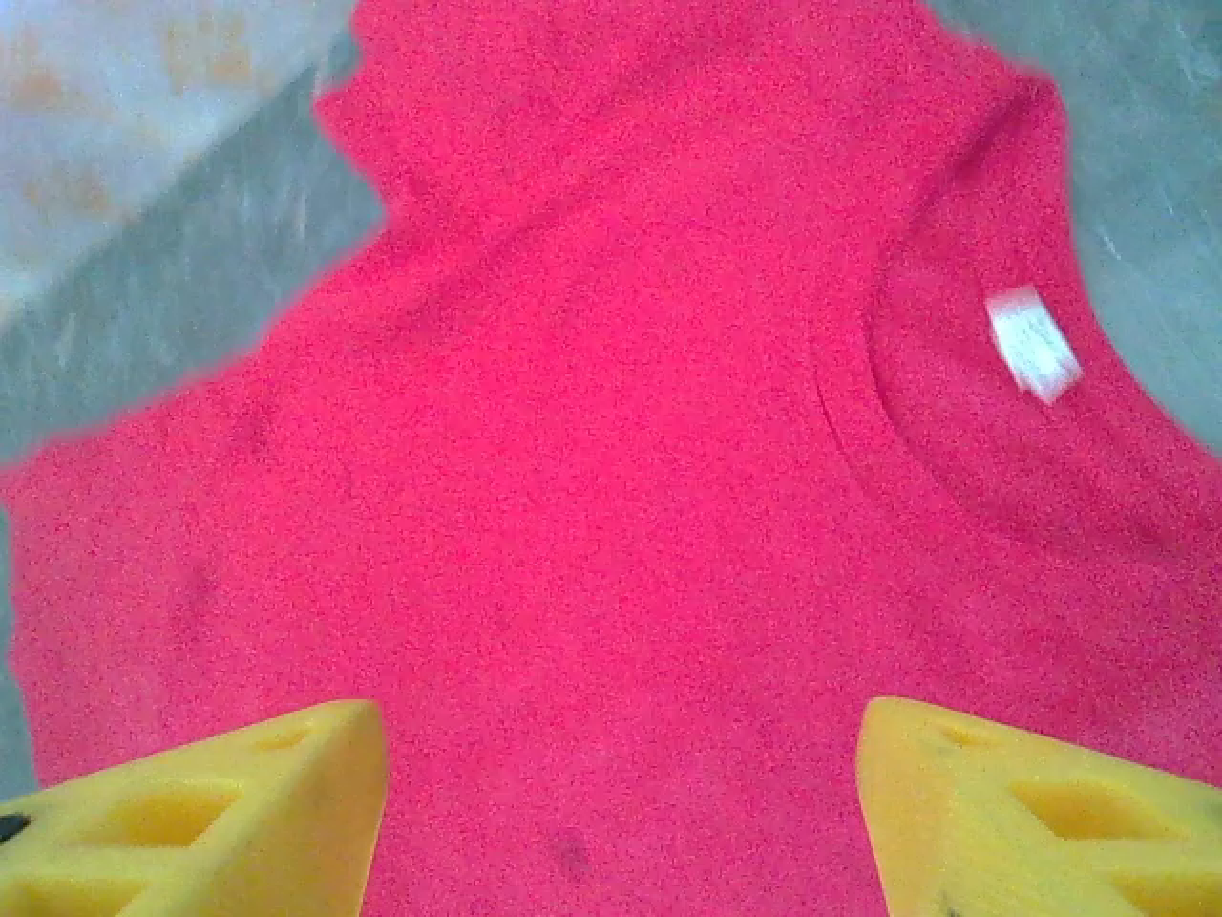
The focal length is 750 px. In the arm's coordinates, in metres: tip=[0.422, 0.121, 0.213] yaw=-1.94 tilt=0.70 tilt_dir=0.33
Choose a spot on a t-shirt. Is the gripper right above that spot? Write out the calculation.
T-shirt: pixel (652, 463)
Where the gripper would land: (882, 579)
Gap right in the picture ≈ -0.089 m
Gap up in the picture ≈ 0.043 m
Picture right, in the arm's axes = (cos(yaw), sin(yaw)) = (cos(-1.94), sin(-1.94)) = (-0.361, -0.933)
Picture up, in the arm's axes = (-sin(yaw), cos(yaw)) = (0.933, -0.361)
Move = gap right × picture right + gap up × picture up = -0.089 × (-0.361, -0.933) + 0.043 × (0.933, -0.361) = (0.072, 0.068) m
Target = tip + move = (0.422, 0.121) + (0.072, 0.068) = (0.494, 0.189) m
Distance to move = √(0.072² + 0.068²) = 0.099 m
Lined up (within 0.02 m)? 0.099 ≥ 0.02, so no
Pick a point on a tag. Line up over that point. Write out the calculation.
Tag: pixel (1037, 354)
Where the gripper would land: (882, 579)
Gap right in the picture ≈ 0.052 m
Gap up in the picture ≈ 0.077 m
Picture right, in the arm's axes = (cos(yaw), sin(yaw)) = (cos(-1.94), sin(-1.94)) = (-0.361, -0.933)
Picture up, in the arm's axes = (-sin(yaw), cos(yaw)) = (0.933, -0.361)
Move = gap right × picture right + gap up × picture up = 0.052 × (-0.361, -0.933) + 0.077 × (0.933, -0.361) = (0.053, -0.076) m
Target = tip + move = (0.422, 0.121) + (0.053, -0.076) = (0.475, 0.045) m
Distance to move = √(0.053² + (-0.076)²) = 0.093 m
Lined up to begin with (within 0.02 m)? 0.093 ≥ 0.02, so no
